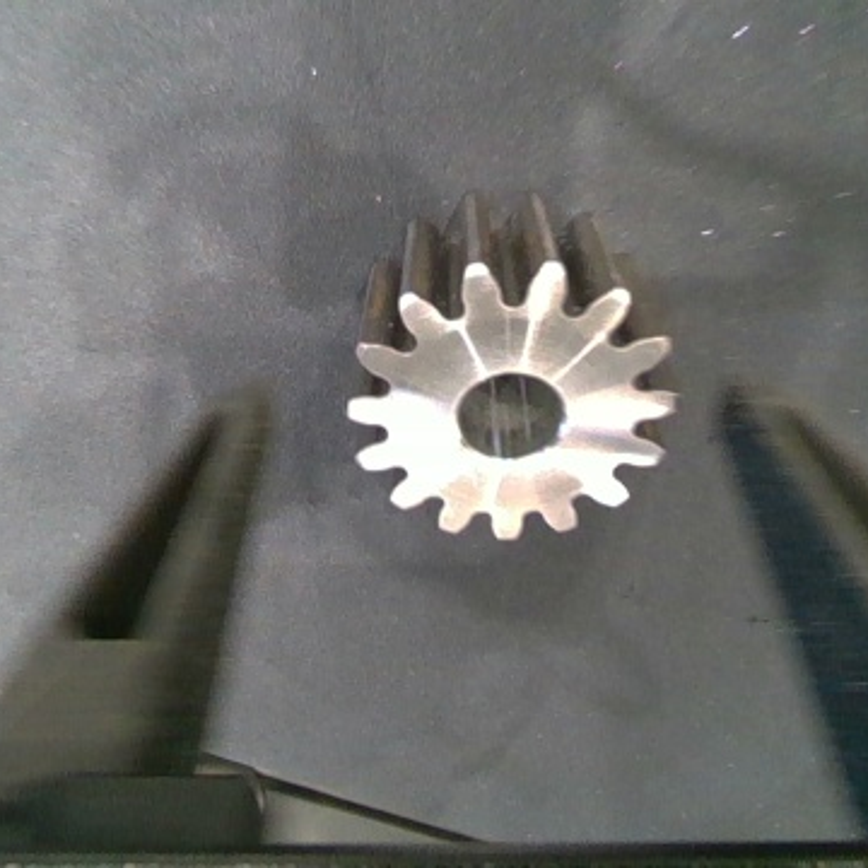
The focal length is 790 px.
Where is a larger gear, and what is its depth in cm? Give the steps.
Pixel: (512, 406)
Edges: (361, 343), (672, 395)
Size in pixels = √((672 − 361)² + (395 − 343)²) = 315 px
Physical size ≈ 4.5 cm
Distance from the camera = focal length × physical size / size in pixels = 790 × 4.5 / 315 = 11.3 cm
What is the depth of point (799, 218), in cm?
12.9
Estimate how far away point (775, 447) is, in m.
0.100
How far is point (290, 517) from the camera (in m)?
0.171
